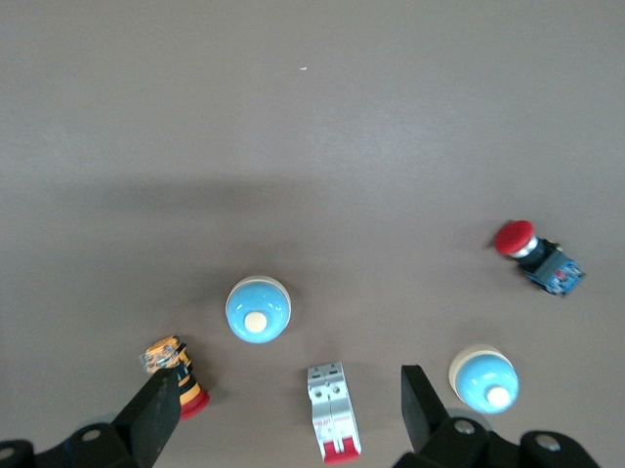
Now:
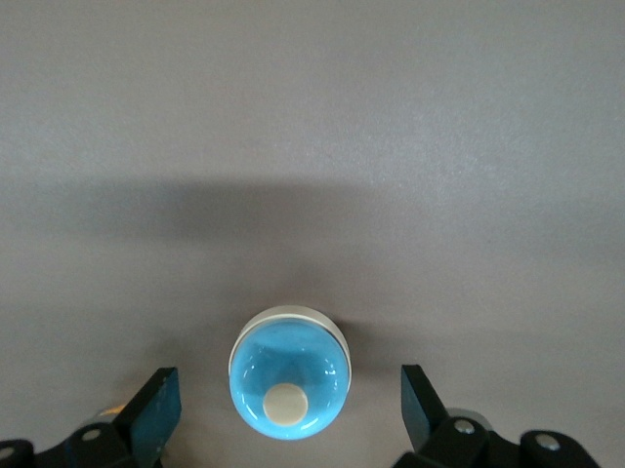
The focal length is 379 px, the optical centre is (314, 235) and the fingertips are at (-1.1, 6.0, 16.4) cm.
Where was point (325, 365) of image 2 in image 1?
[276, 304]
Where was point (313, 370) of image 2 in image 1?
[270, 306]
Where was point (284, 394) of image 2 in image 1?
[255, 316]
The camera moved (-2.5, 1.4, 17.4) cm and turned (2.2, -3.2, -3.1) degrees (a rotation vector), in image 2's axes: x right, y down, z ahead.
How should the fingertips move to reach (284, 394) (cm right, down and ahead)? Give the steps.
Match in image 1: (255, 316)
Lens distortion: small
With the camera's turn undone = (255, 316) rotated by (-2.2, 3.2, 3.1) degrees = (271, 328)
Parallax in y = 328 − 394 = -66 px
Pixels from centre = 328 − 235 = 93 px
Depth = (focal length × move down − pixels from centre × move ahead) ÷ parallax = (379 × 1.4 − 93 × 17.4) ÷ (-66) = (530.6 − 1618.2) ÷ (-66) = -1087.6 ÷ (-66) = 16.5 cm
Right of the camera = (x − centre x) × depth ÷ focal length = (284 − 314) × 16.5 ÷ 379 = -1.3 cm
Down from the camera = (y − centre y) × depth ÷ focal length = (394 − 235) × 16.5 ÷ 379 = 6.9 cm
Offset = (right, down, depth) − fingertips = (-1.3, 6.9, 16.5) − (-1.1, 6.0, 16.4) = (-0.2, 0.9, 0.1) cm
Between the fingers? maybe
